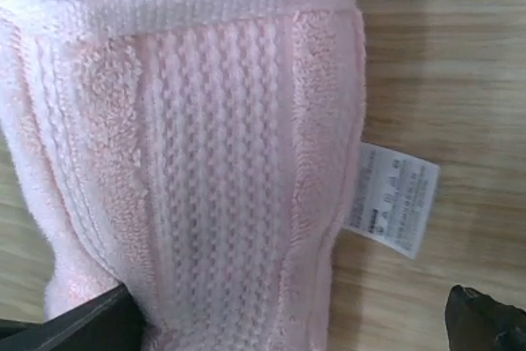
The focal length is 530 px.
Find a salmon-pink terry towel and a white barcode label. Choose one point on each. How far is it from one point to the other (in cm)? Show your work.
Salmon-pink terry towel: at (177, 77), depth ≈ 11.3 cm
White barcode label: at (397, 182), depth ≈ 16.4 cm
Offset across the image ≈ 5.8 cm
Depth offset = 16.4 - 11.3 = 5.1 cm
Total distance = √(offset across the image² + depth offset²) = √(5.8² + 5.1²) = 7.7 cm
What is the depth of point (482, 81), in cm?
14.4
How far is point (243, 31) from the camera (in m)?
0.112
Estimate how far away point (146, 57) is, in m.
0.111
